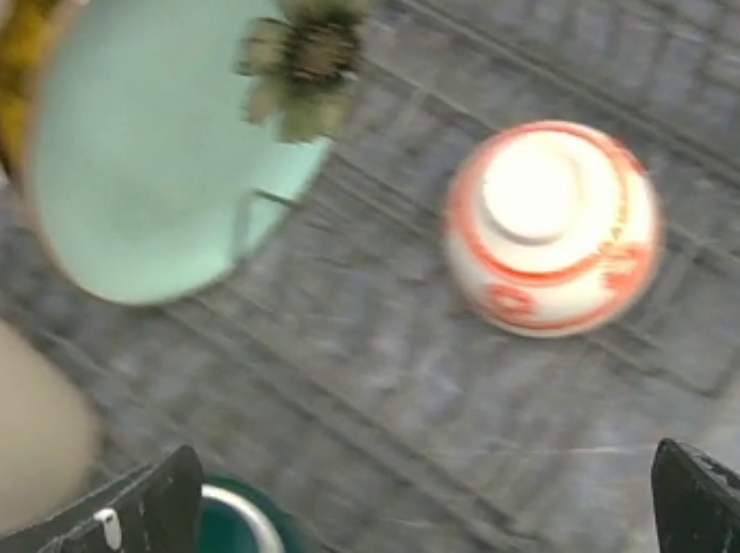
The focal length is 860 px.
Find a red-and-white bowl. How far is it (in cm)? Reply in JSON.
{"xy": [550, 226], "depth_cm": 38.9}
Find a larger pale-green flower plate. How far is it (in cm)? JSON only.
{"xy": [170, 118], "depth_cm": 38.1}
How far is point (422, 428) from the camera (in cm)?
42.8
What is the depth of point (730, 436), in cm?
42.1
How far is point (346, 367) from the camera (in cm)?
44.4
